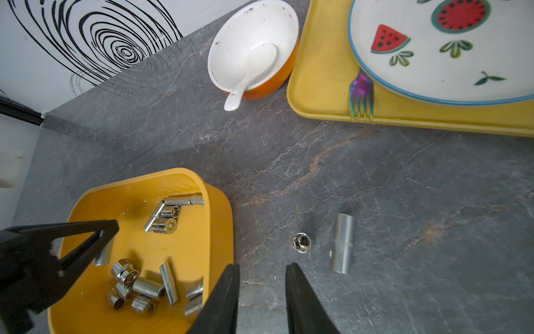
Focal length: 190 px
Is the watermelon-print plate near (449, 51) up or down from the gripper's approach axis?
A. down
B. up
B.
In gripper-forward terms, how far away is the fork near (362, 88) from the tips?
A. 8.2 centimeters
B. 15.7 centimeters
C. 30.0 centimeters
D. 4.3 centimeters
B.
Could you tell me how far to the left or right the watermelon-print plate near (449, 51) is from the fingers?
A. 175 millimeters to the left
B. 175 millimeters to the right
B.
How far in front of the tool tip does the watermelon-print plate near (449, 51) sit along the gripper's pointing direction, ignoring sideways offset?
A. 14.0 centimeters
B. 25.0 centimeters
A.
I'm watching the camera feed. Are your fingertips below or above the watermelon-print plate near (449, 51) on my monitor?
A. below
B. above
A.
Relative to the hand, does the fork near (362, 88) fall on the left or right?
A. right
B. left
A.
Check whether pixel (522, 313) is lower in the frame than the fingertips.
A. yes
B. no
A.
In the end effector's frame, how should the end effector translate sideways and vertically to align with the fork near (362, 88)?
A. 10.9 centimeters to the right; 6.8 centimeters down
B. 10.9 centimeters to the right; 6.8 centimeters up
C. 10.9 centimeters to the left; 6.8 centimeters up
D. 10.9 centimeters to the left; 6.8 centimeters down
B.
